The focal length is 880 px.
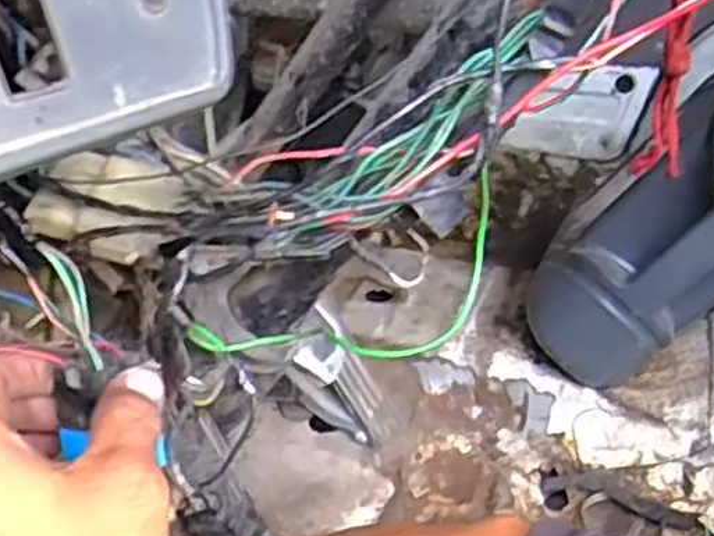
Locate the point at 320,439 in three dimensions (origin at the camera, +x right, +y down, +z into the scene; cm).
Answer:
(-3.2, 16.0, 82.0)

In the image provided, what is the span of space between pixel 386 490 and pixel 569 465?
174 mm

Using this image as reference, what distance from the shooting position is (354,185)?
0.38 metres

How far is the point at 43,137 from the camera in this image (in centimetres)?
22.6

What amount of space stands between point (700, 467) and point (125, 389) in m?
0.53

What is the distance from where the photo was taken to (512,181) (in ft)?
4.88

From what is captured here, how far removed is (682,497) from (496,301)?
31.4 centimetres

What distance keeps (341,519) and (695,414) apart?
31.4cm

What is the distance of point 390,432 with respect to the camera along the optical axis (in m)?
0.81

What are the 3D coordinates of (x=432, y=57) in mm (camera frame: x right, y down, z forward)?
(35, -91, 401)

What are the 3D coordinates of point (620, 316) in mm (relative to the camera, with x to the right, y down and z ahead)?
(218, 40, 707)

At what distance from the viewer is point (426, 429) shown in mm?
828

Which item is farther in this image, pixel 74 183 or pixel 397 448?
pixel 397 448

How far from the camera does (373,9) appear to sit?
16.25 inches

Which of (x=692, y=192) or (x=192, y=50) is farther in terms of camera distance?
(x=692, y=192)

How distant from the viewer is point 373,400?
2.625 feet

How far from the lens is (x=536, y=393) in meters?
0.80

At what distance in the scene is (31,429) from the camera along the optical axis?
0.37 metres

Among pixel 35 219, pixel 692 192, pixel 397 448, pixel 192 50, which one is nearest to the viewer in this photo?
pixel 192 50

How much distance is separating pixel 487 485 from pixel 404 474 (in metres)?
0.07

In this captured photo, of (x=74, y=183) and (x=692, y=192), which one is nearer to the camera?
(x=74, y=183)

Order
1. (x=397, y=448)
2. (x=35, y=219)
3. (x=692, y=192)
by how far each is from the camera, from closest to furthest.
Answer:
(x=35, y=219)
(x=692, y=192)
(x=397, y=448)

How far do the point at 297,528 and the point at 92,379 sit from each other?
0.37m
